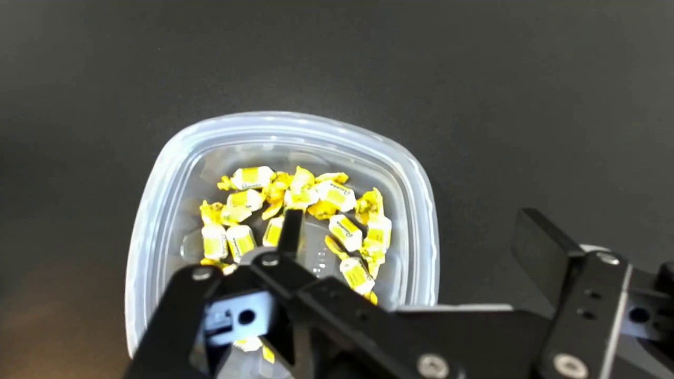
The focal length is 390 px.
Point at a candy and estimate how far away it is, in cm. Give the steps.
Position in the image: (239, 233)
Endpoints: (229, 246), (253, 239)
Size in pixels = sqrt((253 - 229)^2 + (246 - 239)^2) = 25 px
Real size: about 1.7 cm
Distance from the camera = focal length * real size / size in pixels = 390 * 1.7 / 25 = 26.5 cm
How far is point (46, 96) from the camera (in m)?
0.31
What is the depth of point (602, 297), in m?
0.09
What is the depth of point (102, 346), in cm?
28.9
